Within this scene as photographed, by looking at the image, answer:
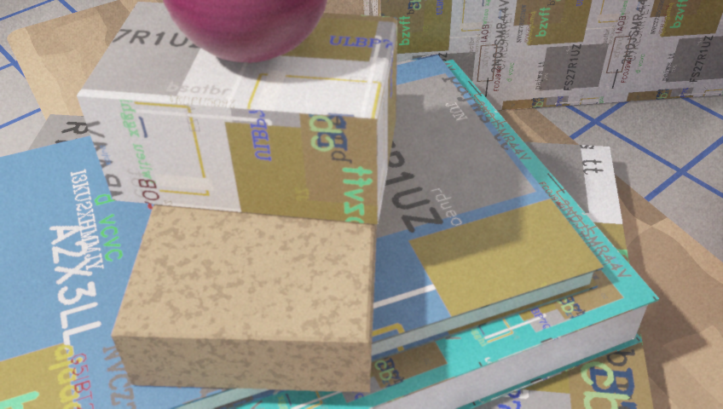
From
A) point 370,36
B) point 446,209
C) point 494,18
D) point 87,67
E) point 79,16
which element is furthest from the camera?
point 79,16

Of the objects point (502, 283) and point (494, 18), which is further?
point (494, 18)

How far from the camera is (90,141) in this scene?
11.17 inches

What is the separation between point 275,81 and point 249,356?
7.1 cm

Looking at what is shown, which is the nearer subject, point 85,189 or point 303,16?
point 303,16

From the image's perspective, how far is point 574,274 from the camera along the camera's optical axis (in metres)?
0.235

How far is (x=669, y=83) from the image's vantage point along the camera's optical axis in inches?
14.28

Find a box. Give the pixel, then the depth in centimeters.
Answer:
(247, 119), 19.6 centimeters

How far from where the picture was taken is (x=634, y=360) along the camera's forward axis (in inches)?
9.93

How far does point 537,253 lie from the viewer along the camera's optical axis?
0.242 meters

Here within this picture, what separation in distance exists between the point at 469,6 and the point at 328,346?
18.5 cm

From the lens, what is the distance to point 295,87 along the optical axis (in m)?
0.198

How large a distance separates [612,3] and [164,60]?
20.6 cm

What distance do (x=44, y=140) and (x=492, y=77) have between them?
0.198 m

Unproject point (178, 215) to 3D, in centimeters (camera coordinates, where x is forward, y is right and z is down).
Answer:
(22.2, -5.2, 0.3)

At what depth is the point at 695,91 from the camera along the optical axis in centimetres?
36.8

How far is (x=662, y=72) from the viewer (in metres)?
0.358

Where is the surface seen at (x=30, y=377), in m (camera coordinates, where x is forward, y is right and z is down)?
(0.214, -0.091, 0.048)
